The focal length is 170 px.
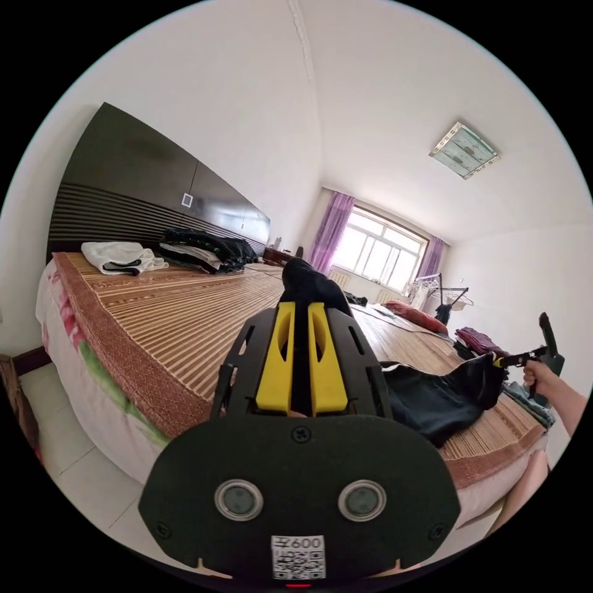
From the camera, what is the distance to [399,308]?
204.9cm

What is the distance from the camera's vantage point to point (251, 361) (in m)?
0.078

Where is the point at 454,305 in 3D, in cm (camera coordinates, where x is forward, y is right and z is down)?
(302.6, 350.1, 12.2)

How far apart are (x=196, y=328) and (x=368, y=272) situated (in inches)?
224.21

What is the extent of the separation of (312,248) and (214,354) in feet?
17.688

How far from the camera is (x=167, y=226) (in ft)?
3.069

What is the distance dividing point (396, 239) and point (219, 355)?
6.163m

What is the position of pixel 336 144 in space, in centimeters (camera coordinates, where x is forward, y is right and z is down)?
(293.5, 81.8, -348.8)

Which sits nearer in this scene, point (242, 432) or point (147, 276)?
point (242, 432)

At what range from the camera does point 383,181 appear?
3.497 meters

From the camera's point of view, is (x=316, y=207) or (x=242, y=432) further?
(x=316, y=207)

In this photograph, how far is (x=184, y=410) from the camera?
0.566 feet

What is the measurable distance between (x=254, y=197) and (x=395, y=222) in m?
4.681

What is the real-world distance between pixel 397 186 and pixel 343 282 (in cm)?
322.3

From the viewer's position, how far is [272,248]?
3400 mm

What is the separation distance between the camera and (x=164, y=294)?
427mm

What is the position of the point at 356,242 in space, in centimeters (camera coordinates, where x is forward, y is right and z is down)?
(531.8, 182.8, -187.2)

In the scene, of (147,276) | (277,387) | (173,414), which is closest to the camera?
(277,387)

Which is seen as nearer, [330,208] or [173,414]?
[173,414]

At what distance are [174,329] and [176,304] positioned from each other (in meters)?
0.135

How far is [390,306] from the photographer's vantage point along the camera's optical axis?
7.290 ft

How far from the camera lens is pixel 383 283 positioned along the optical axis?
210.38 inches

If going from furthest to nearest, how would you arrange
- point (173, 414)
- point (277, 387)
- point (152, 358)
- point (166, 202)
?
point (166, 202)
point (152, 358)
point (173, 414)
point (277, 387)
